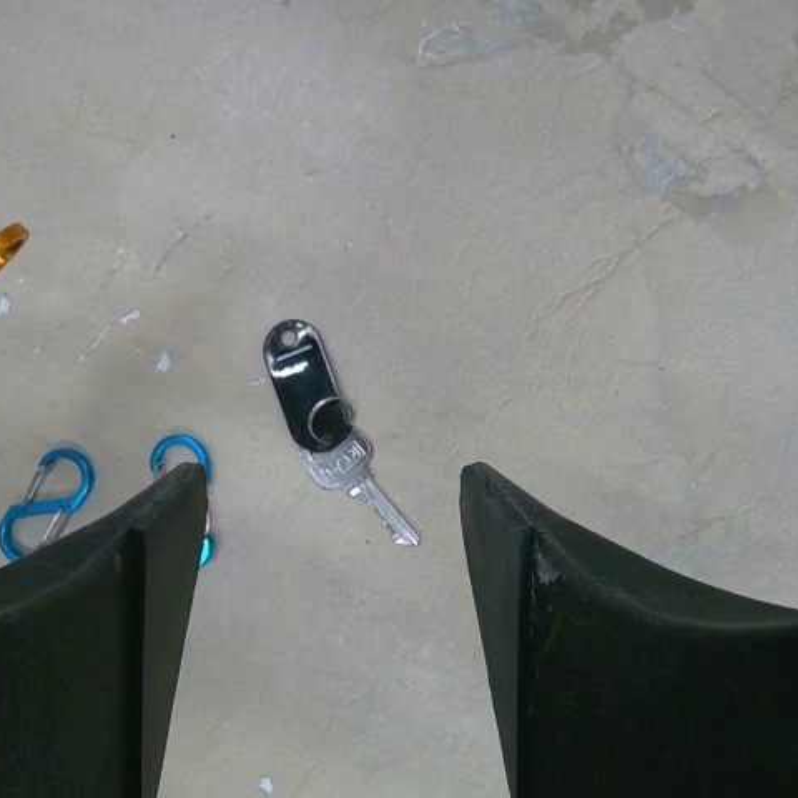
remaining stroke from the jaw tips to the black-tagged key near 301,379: 7.3 centimeters.
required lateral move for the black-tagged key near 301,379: Left.
